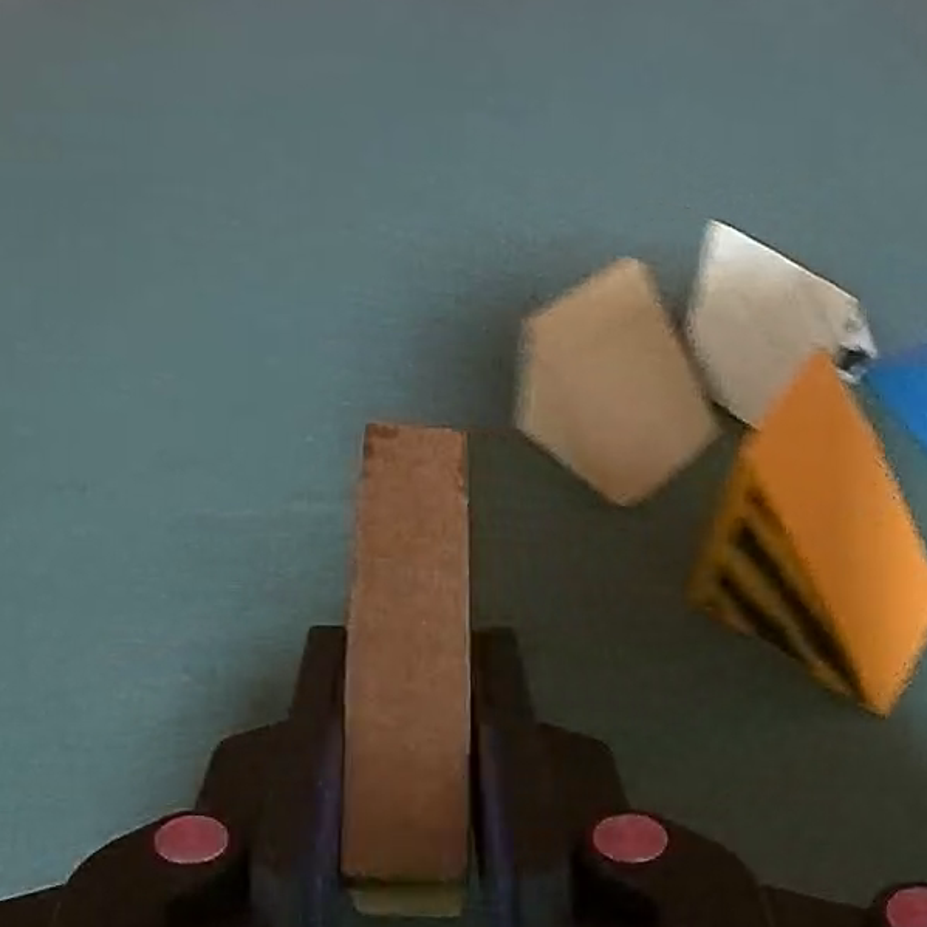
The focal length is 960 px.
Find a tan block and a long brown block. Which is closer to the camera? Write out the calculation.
Tan block: at (607, 376), depth ≈ 16.6 cm
Long brown block: at (407, 602), depth ≈ 10.7 cm
Depths: 10.7 < 16.6
Answer: long brown block
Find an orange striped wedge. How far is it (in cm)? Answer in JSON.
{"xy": [824, 556], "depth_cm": 12.9}
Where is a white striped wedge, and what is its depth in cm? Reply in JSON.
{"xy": [773, 318], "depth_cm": 16.1}
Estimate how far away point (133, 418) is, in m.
0.184
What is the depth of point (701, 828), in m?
0.126
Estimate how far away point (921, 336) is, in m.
0.202
